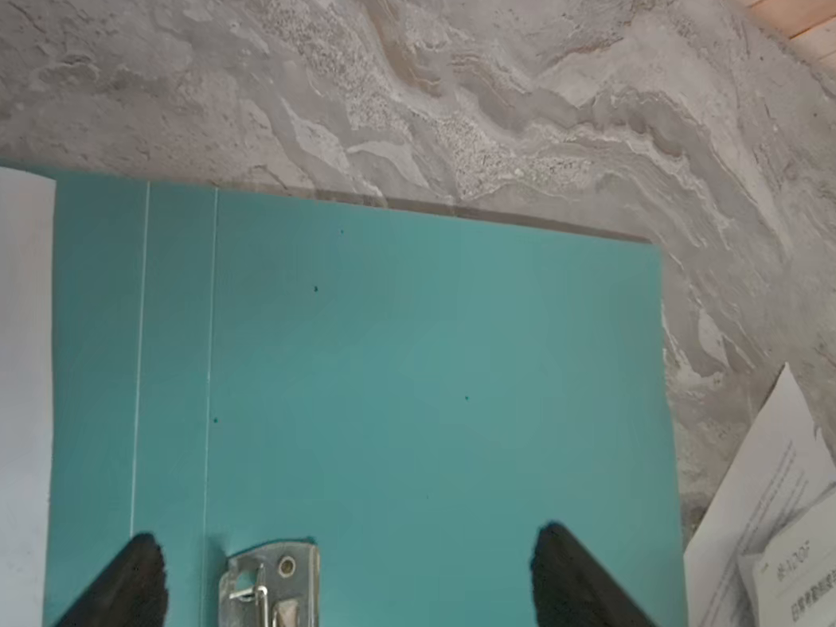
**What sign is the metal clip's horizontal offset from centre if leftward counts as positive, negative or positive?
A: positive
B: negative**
A: positive

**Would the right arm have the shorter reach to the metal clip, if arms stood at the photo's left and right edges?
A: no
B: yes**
A: no

